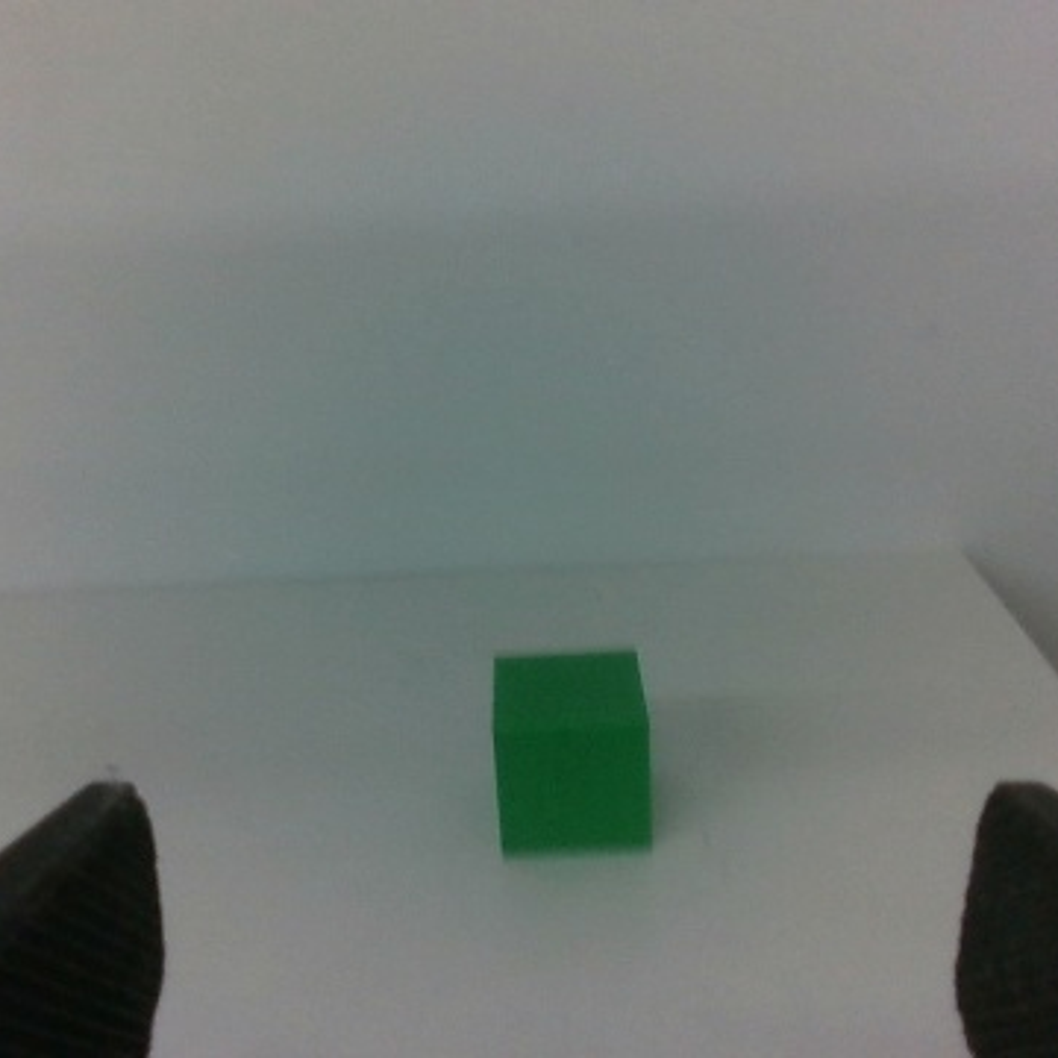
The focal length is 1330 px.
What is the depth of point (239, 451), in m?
0.628
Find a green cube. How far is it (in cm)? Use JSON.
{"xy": [565, 695], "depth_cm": 44.1}
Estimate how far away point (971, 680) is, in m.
0.533
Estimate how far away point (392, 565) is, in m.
0.654
